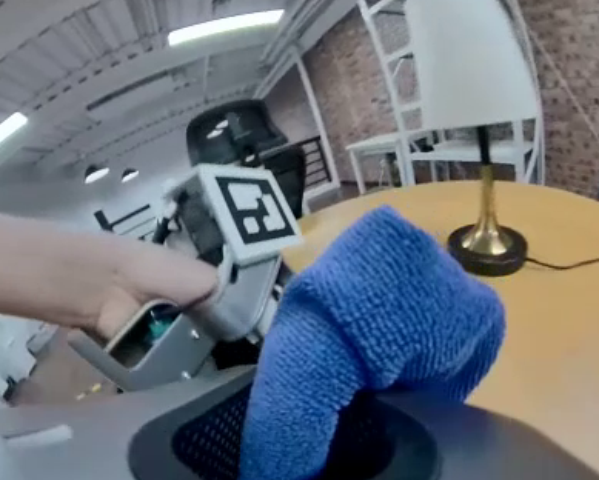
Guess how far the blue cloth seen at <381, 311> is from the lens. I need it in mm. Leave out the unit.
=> 65
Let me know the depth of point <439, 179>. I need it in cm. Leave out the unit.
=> 227.1
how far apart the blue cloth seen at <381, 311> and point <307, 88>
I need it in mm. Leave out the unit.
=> 4137
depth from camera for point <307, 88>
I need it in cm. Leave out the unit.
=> 339.4
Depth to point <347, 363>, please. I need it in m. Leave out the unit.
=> 0.065
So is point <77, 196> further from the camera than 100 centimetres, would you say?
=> yes
